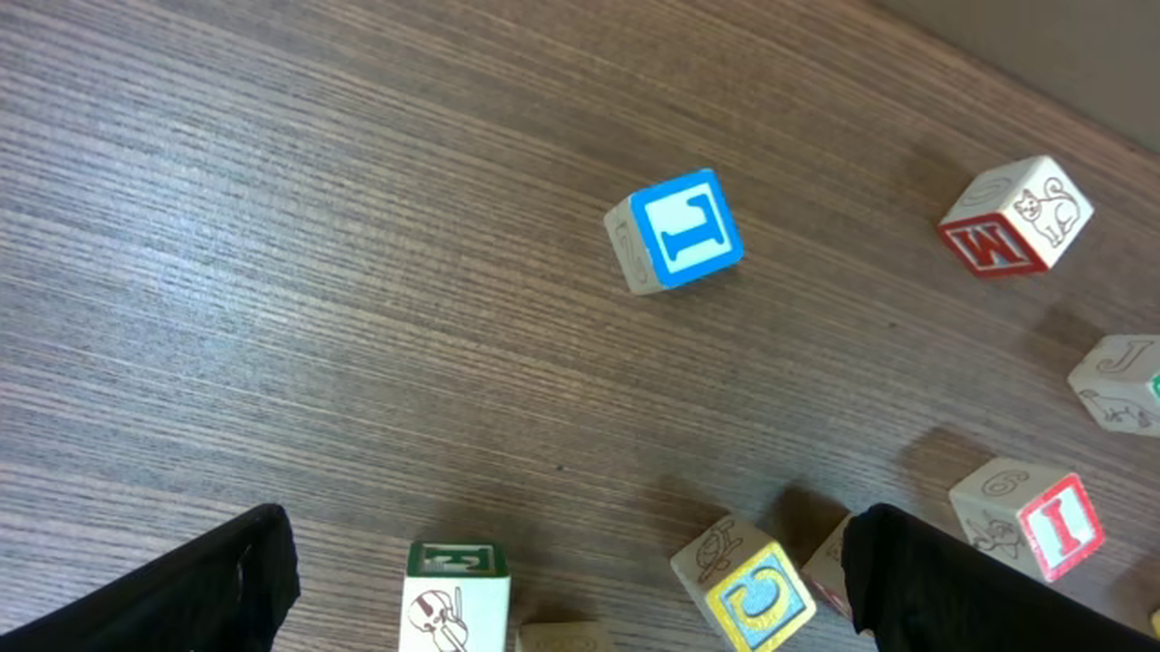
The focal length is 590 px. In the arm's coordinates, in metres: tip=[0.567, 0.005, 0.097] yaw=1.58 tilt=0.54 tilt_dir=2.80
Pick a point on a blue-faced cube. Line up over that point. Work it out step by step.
Blue-faced cube: pixel (671, 225)
Where the gripper would land: (514, 442)
Error right in the image ≈ 0.044 m
Error up in the image ≈ 0.070 m
Image right, in the arm's axes = (cos(yaw), sin(yaw)) = (cos(1.58), sin(1.58)) = (-0.009, 1.000)
Image up, in the arm's axes = (-sin(yaw), cos(yaw)) = (-1.000, -0.009)
Move = error right · image right + error up · image up = 0.044 · (-0.009, 1.000) + 0.070 · (-1.000, -0.009) = (-0.070, 0.043) m
Goal = tip + move = (0.567, 0.005) + (-0.070, 0.043) = (0.497, 0.048) m
Distance to move = √((-0.070)² + 0.043²) = 0.082 m
Lined up before the move (within 0.02 m)? 0.082 ≥ 0.02, so no
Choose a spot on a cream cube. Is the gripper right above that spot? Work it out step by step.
Cream cube: pixel (1113, 381)
Where the gripper would land: (514, 442)
Error right in the image ≈ 0.234 m
Error up in the image ≈ 0.022 m
Image right, in the arm's axes = (cos(yaw), sin(yaw)) = (cos(1.58), sin(1.58)) = (-0.009, 1.000)
Image up, in the arm's axes = (-sin(yaw), cos(yaw)) = (-1.000, -0.009)
Move = error right · image right + error up · image up = 0.234 · (-0.009, 1.000) + 0.022 · (-1.000, -0.009) = (-0.024, 0.234) m
Goal = tip + move = (0.567, 0.005) + (-0.024, 0.234) = (0.543, 0.239) m
Distance to move = √((-0.024)² + 0.234²) = 0.235 m
Lined up (within 0.02 m)? 0.235 ≥ 0.02, so no
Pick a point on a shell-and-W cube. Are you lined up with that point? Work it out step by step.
Shell-and-W cube: pixel (1012, 225)
Where the gripper would land: (514, 442)
Error right in the image ≈ 0.173 m
Error up in the image ≈ 0.077 m
Image right, in the arm's axes = (cos(yaw), sin(yaw)) = (cos(1.58), sin(1.58)) = (-0.009, 1.000)
Image up, in the arm's axes = (-sin(yaw), cos(yaw)) = (-1.000, -0.009)
Move = error right · image right + error up · image up = 0.173 · (-0.009, 1.000) + 0.077 · (-1.000, -0.009) = (-0.079, 0.172) m
Goal = tip + move = (0.567, 0.005) + (-0.079, 0.172) = (0.488, 0.177) m
Distance to move = √((-0.079)² + 0.172²) = 0.189 m
Lined up (within 0.02 m)? 0.189 ≥ 0.02, so no
